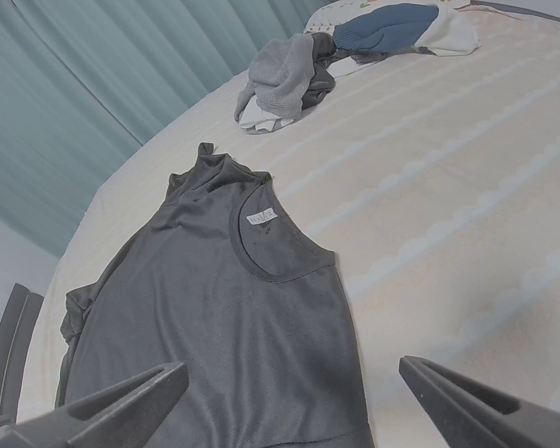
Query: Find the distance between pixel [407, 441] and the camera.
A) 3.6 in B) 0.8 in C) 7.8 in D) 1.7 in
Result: A
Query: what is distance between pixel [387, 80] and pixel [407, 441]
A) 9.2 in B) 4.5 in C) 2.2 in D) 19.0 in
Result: D
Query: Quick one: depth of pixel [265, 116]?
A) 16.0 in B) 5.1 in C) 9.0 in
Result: A
